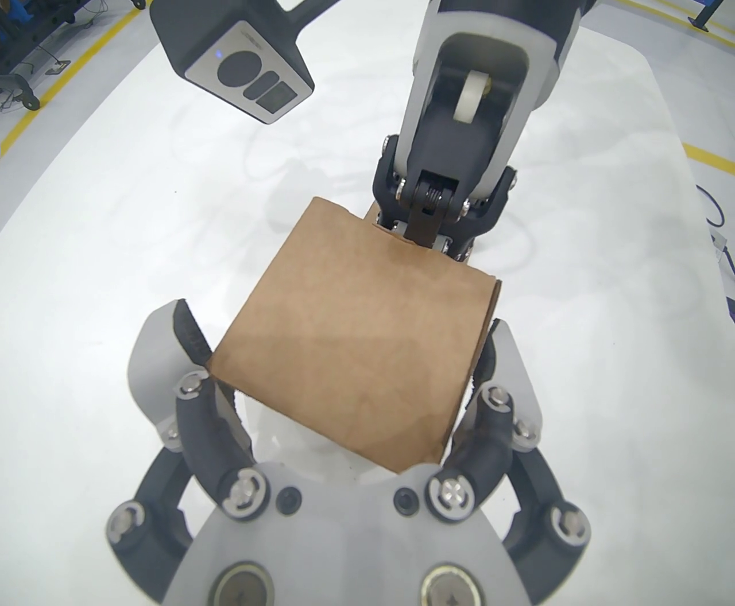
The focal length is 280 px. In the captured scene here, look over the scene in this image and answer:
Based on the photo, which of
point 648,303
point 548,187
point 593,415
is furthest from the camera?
point 548,187

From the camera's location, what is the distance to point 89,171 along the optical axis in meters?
0.213

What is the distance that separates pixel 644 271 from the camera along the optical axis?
8.04 inches

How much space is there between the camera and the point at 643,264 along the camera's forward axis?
206 millimetres

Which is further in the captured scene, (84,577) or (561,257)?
(561,257)

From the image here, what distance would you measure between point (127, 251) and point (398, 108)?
0.849 feet

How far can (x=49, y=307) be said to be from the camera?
0.568ft

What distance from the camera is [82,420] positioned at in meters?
0.150

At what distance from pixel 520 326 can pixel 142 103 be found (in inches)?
14.92

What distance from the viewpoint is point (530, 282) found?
195mm

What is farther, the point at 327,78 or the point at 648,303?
the point at 327,78

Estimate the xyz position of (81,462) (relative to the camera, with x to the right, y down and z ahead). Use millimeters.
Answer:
(-152, 87, 142)

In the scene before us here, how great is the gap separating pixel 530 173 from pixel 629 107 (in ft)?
0.655

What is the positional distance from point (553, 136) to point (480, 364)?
0.915 feet

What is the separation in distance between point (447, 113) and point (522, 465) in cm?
10.4

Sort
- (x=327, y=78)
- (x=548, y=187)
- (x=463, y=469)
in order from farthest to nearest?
1. (x=327, y=78)
2. (x=548, y=187)
3. (x=463, y=469)

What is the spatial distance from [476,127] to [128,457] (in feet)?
0.726

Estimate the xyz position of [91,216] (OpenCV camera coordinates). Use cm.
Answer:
(-20.0, -7.1, 19.9)

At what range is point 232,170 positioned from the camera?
21.8cm

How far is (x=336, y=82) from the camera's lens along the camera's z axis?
10.21 inches

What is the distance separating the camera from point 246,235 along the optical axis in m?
0.198

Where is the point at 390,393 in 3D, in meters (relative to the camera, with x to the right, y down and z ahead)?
(0.012, 0.027, 0.086)
